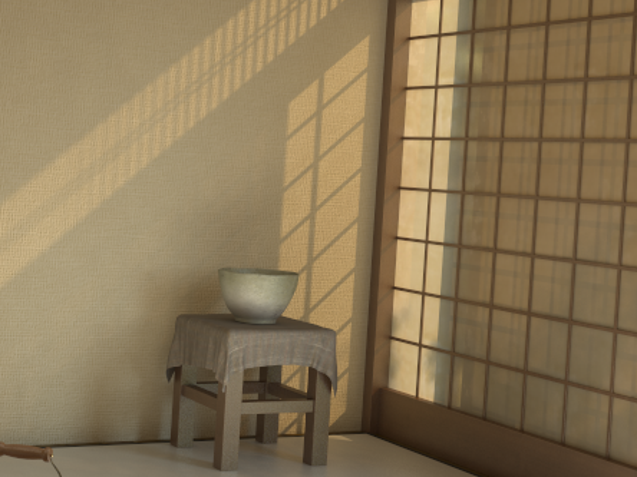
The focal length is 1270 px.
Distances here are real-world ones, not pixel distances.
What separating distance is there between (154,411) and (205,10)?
1.88m

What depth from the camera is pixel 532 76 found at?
18.3 ft

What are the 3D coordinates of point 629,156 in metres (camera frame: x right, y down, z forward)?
(1.21, -0.32, 5.08)

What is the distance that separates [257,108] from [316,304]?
1016 mm

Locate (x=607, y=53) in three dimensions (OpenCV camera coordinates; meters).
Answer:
(1.16, -0.75, 5.19)

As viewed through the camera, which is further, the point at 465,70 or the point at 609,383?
the point at 465,70

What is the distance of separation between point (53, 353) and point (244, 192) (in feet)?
3.87

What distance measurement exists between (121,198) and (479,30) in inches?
71.5

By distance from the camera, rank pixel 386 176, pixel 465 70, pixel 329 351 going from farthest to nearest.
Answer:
pixel 386 176, pixel 465 70, pixel 329 351

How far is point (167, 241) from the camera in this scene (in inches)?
230

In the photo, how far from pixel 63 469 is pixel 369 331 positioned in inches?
73.7

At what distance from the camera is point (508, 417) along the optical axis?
566cm

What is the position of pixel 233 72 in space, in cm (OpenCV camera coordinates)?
(-40, -78, 596)

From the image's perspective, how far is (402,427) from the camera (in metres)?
6.25

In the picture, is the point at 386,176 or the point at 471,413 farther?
the point at 386,176

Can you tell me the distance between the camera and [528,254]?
5560 mm

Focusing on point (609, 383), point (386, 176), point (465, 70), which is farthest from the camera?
point (386, 176)

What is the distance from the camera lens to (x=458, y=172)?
6.00 metres

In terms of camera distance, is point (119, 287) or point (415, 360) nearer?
point (119, 287)

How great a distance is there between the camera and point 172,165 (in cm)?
583

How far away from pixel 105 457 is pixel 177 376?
1.72 feet

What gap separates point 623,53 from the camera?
16.8 feet

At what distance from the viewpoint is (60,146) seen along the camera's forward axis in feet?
18.2
